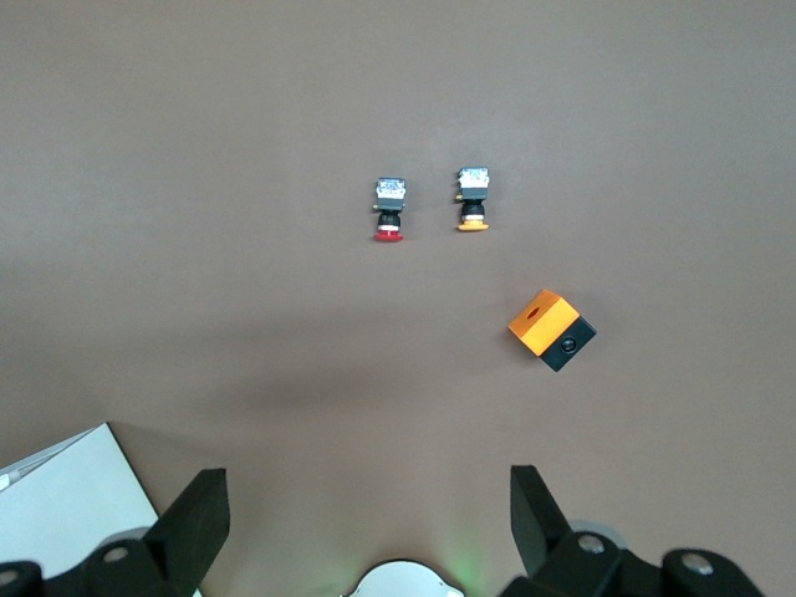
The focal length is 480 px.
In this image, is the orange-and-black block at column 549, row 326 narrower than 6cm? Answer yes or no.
No.

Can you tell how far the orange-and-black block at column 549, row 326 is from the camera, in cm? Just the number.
58.5

